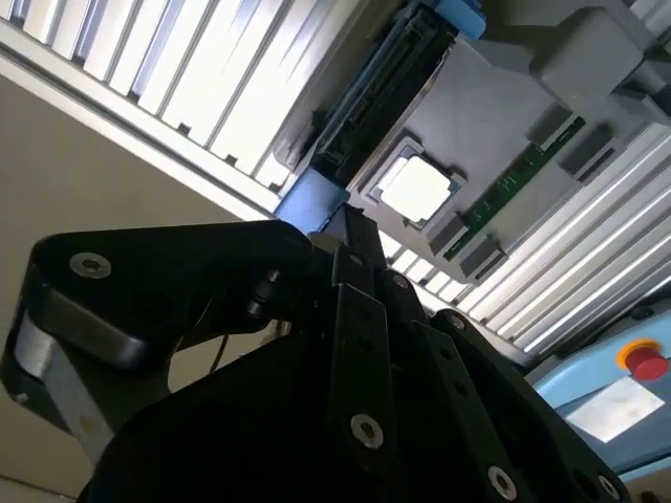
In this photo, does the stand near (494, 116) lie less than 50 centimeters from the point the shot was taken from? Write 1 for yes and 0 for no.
1
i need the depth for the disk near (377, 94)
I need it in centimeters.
15.1
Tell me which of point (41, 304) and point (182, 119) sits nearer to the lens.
point (41, 304)
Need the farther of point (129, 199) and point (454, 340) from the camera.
point (129, 199)
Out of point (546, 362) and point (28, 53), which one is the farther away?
point (546, 362)
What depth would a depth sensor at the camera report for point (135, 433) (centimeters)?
5.8
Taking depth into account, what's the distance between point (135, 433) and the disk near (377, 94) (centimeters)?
13.2
